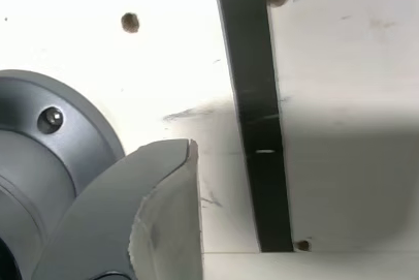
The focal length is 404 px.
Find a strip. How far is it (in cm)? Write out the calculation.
Position in the image: (258, 119)
Edge pixels: (237, 115), (279, 110)
Apparent size = √((279 - 237)² + (115 - 110)²) = 42 px
True size ≈ 2.0 cm
Distance from the camera = focal length · true size / apparent size = 404 · 2.0 / 42 = 19.2 cm
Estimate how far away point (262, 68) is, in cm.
17.8
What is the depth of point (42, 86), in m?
0.19
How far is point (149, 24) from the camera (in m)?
0.18
